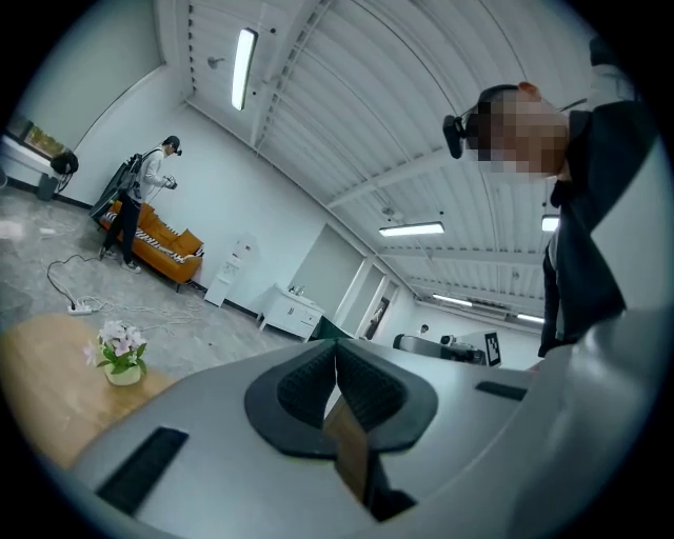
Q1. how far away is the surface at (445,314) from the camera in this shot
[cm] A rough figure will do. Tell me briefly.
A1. Measured from the camera, the surface at (445,314) is 442 cm away.

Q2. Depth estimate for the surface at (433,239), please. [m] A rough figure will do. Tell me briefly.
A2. The surface at (433,239) has a depth from the camera of 2.80 m.

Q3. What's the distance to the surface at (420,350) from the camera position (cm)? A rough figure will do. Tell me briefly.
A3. Along the camera's viewing axis, the surface at (420,350) is 18 cm out.

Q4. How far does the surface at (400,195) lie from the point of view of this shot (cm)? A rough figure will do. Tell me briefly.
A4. Measured from the camera, the surface at (400,195) is 230 cm away.

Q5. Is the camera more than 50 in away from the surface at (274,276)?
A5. yes

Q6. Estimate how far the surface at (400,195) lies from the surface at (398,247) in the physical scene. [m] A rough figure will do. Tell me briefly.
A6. Measured in 3D, the distance from the surface at (398,247) to the surface at (400,195) is 1.80 m.

